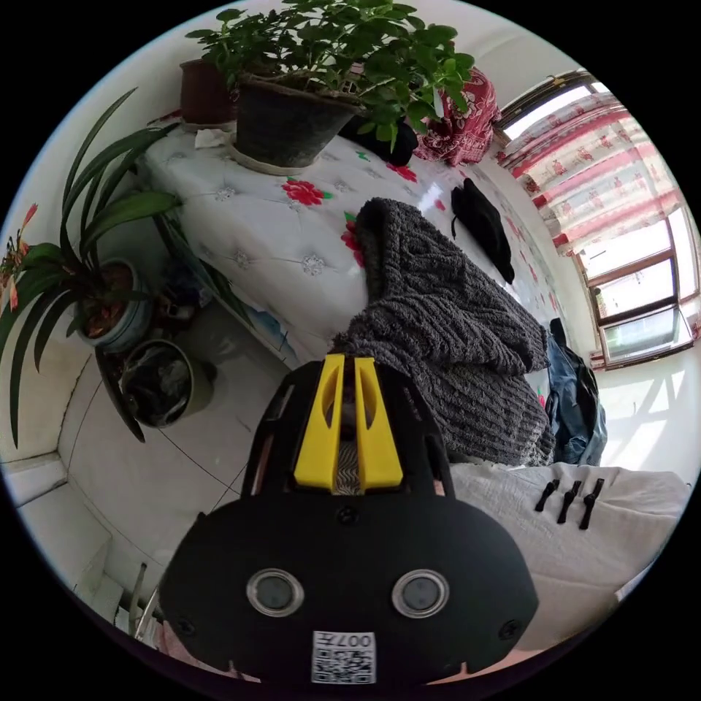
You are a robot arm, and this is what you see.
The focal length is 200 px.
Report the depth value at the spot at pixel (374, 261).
The spot at pixel (374, 261) sits about 287 mm away.
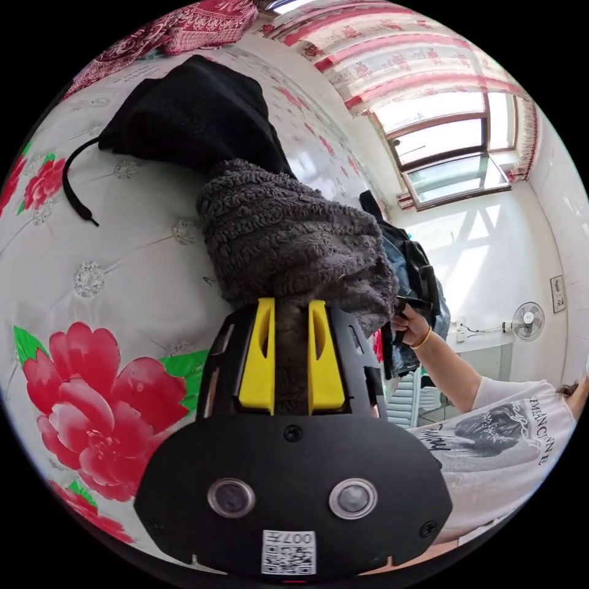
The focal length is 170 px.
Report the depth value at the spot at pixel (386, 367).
The spot at pixel (386, 367) sits about 604 mm away.
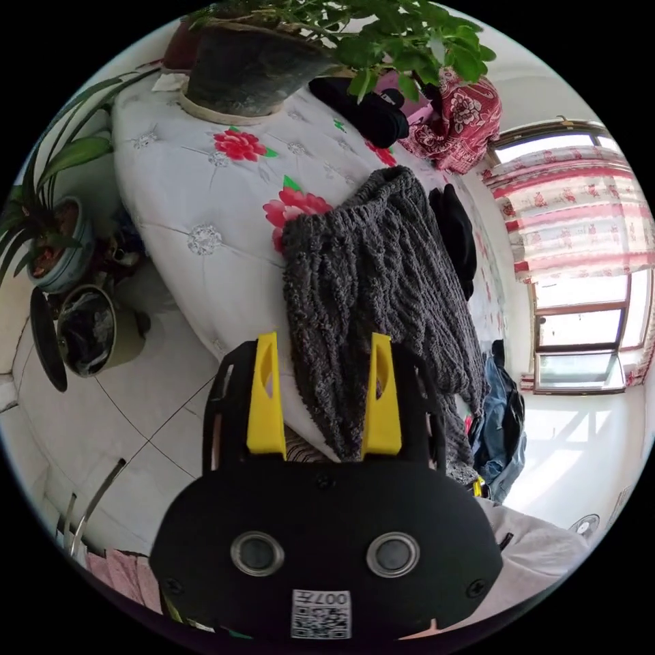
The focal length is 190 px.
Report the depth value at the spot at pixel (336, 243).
The spot at pixel (336, 243) sits about 179 mm away.
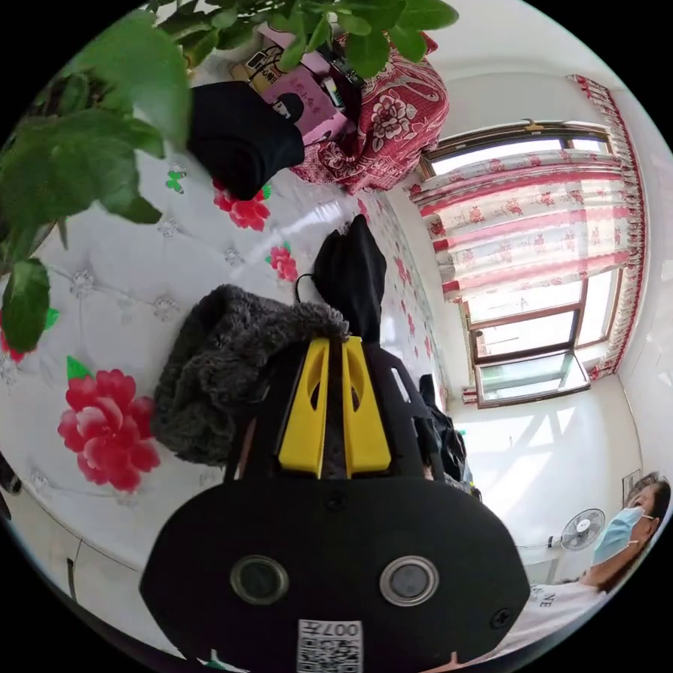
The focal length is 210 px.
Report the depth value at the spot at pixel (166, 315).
The spot at pixel (166, 315) sits about 214 mm away.
